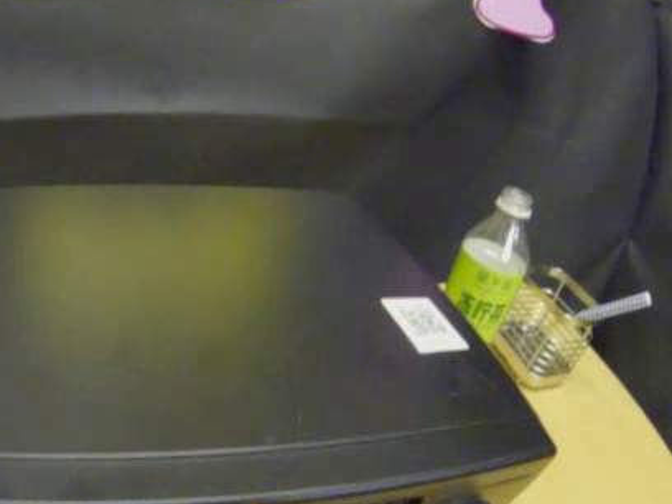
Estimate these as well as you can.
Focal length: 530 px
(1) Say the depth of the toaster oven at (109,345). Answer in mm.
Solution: 165 mm.
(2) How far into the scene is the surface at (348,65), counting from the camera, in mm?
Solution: 581 mm.
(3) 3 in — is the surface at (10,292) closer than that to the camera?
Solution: No.
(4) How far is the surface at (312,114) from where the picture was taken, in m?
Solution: 0.587 m.
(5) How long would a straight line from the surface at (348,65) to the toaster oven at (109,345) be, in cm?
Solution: 51.2 cm.
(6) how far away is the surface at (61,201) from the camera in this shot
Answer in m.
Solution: 0.260 m.
